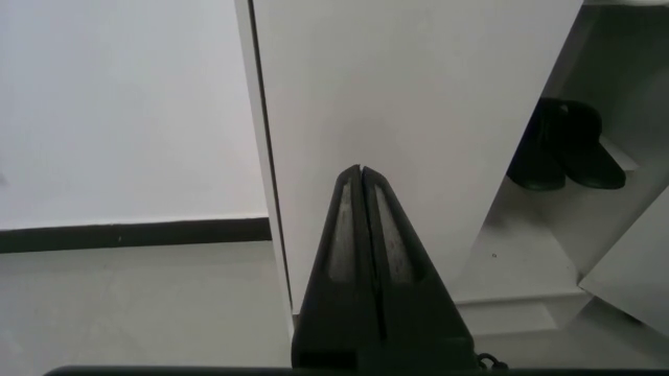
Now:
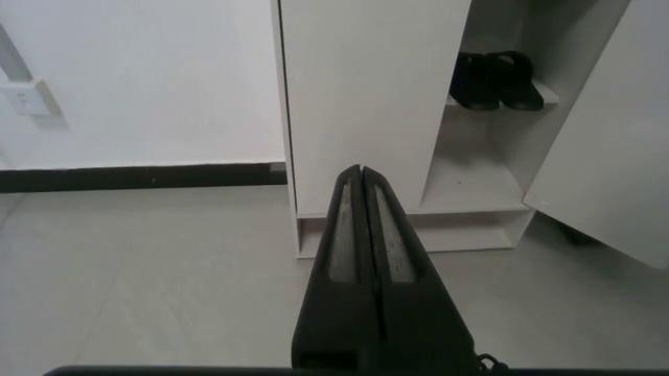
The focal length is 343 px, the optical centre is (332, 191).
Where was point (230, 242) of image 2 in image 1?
[209, 325]
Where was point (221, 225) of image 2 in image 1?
[198, 299]
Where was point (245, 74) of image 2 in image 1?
[224, 120]
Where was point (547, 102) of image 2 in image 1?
[626, 173]
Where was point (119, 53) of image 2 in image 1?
[60, 98]
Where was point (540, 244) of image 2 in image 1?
[592, 325]
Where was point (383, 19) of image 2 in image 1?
[416, 87]
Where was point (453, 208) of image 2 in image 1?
[490, 296]
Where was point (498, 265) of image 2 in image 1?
[541, 357]
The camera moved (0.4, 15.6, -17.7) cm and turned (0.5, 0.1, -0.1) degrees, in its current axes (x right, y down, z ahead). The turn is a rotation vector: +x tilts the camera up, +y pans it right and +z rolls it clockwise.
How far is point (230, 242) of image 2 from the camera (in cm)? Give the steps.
Same point in image 1: (209, 325)
Lens distortion: small
Corrected for the turn = (209, 325) rotated by (-0.5, -0.1, 0.1) degrees = (208, 328)
Disparity in y = 328 - 242 = 86 px
Pixels from centre = 328 - 191 = 137 px
Depth = (focal length · move down - pixels from centre · move ahead) / disparity = (343 · 15.6 - 137 · (-17.7)) / 86 = (5350.8 - (-2424.9)) / 86 = 7775.7 / 86 = 90.4 cm
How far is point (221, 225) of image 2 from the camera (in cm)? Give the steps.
Same point in image 1: (198, 299)
Lens distortion: small
Corrected for the turn = (198, 299) rotated by (-0.5, -0.1, 0.1) degrees = (197, 302)
Disparity in y = 302 - 225 = 77 px
Pixels from centre = 302 - 191 = 111 px
Depth = (focal length · move down - pixels from centre · move ahead) / disparity = (343 · 15.6 - 111 · (-17.7)) / 77 = (5350.8 - (-1964.7)) / 77 = 7315.5 / 77 = 95.0 cm
